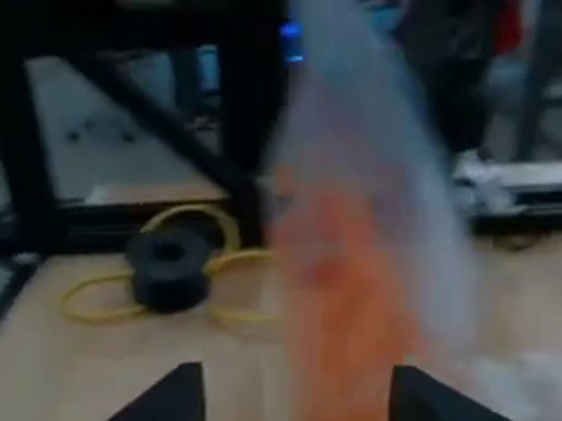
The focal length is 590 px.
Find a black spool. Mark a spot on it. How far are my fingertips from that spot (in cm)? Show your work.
Where the fingertips would meet: at (288, 389), depth ~ 10.9 cm
Black spool: at (170, 252), depth ~ 47.3 cm
Forward = object depth - fingertip depth = 47.3 - 10.9 = 36.4 cm
Right of the fingertips ~ -5.9 cm
Down from the fingertips ~ -4.8 cm
Distance = sqrt(forward**2 + right**2 + down**2) = sqrt(36.4**2 + (-5.9)**2 + (-4.8)**2) = 37.2 cm
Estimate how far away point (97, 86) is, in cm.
48.6
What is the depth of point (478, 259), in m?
0.498
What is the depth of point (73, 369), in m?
0.405
